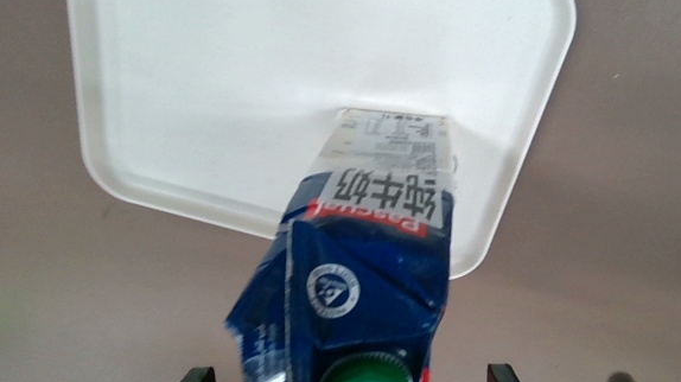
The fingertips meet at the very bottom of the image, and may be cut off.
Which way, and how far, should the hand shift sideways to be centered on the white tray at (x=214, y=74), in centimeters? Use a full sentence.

The horizontal offset in the image from the tool tip to the white tray at (x=214, y=74) is 9.8 centimeters to the left.

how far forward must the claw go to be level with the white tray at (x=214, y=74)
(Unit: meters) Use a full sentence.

Looking down the gripper's axis, the fingertips are behind the white tray at (x=214, y=74) by 0.153 meters.

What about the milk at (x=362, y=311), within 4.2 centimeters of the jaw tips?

yes

